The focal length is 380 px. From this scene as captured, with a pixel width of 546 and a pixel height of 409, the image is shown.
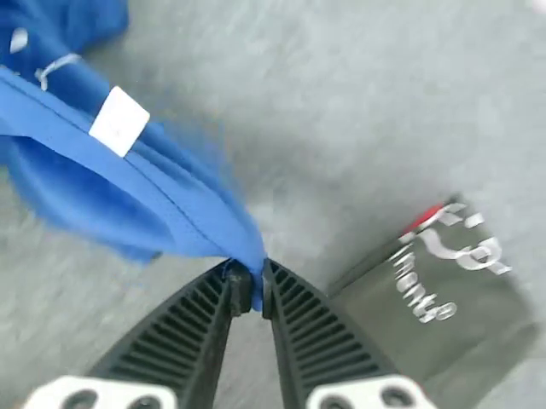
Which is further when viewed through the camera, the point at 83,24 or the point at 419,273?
the point at 419,273

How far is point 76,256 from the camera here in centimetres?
26.7

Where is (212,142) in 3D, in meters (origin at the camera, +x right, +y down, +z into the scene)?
(-0.053, -0.047, 0.291)

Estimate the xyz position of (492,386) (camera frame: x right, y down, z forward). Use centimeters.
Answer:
(17.6, 15.2, 32.2)

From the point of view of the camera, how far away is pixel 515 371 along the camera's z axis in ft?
1.226

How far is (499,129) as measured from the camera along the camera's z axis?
365 mm

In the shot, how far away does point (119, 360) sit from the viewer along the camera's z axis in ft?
0.271

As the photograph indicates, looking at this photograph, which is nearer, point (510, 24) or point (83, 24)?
point (83, 24)

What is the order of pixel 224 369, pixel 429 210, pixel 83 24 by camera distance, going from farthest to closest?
pixel 429 210
pixel 224 369
pixel 83 24

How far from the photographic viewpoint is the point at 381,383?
7.7 centimetres

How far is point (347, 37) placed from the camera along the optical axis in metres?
0.320

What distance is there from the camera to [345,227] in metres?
0.323

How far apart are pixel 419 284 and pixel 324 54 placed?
203mm

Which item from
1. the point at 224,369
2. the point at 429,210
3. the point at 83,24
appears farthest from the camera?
the point at 429,210

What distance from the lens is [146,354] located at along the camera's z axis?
8.7 cm

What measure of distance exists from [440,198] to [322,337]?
0.289m

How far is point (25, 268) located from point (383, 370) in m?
0.262

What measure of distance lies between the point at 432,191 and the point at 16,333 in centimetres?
33.9

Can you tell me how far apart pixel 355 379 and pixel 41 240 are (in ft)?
0.831

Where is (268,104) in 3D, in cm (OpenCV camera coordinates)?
(-1.1, -7.9, 30.3)

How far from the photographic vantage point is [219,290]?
0.121m

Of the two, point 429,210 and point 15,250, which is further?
point 429,210

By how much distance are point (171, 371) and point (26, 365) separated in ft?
0.792
